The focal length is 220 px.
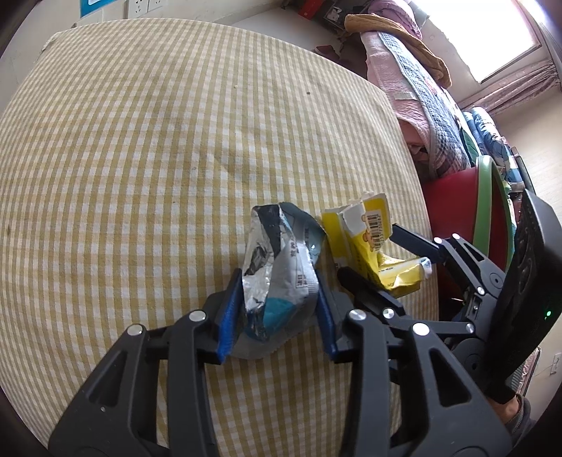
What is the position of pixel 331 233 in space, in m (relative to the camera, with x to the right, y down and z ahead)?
(0.035, 0.009, 0.142)

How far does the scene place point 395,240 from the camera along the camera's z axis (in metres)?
0.18

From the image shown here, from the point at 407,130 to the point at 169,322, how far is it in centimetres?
39.7

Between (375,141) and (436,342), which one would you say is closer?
(436,342)

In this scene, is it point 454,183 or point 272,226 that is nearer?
point 272,226

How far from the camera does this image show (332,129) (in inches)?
8.04

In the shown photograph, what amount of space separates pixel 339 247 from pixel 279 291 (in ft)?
0.21

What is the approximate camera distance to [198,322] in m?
0.07

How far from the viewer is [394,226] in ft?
0.57

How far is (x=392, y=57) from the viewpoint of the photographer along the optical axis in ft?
1.58

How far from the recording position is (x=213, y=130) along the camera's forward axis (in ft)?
0.47

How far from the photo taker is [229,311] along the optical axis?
8.2 cm

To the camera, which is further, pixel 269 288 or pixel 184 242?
pixel 184 242

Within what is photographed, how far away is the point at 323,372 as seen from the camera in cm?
13.1

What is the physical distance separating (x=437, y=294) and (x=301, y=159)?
25.2 centimetres

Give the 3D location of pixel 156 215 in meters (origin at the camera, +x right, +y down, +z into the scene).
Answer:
(-0.073, -0.003, 0.113)

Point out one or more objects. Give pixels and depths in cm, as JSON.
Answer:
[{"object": "checked tablecloth", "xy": [140, 148], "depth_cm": 11.7}]

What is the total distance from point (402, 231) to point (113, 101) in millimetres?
265
